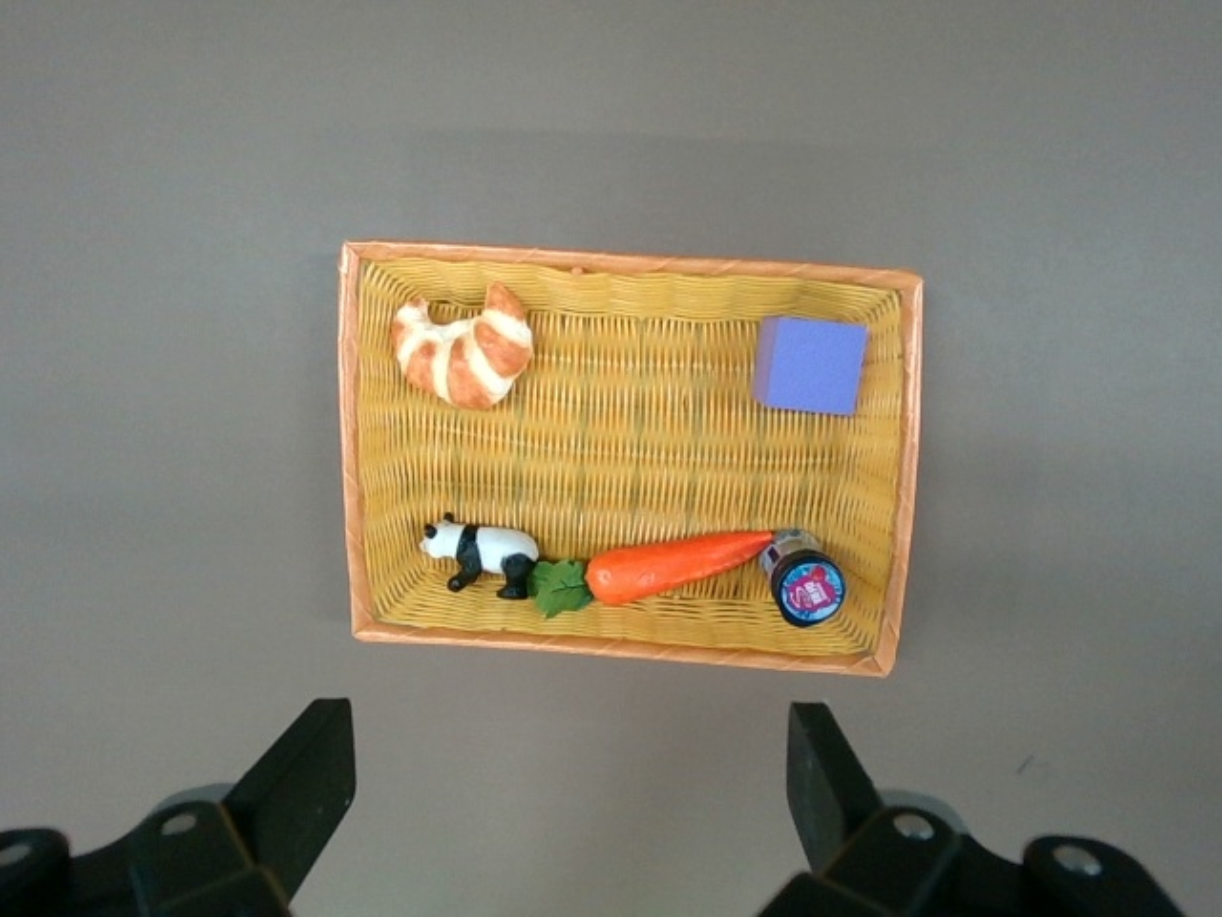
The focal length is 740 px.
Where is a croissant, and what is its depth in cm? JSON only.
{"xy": [468, 362], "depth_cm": 52.1}
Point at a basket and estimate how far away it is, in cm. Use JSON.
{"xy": [634, 438], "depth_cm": 57.2}
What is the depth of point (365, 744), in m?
0.619
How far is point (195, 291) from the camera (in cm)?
57.1
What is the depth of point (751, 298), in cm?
52.6
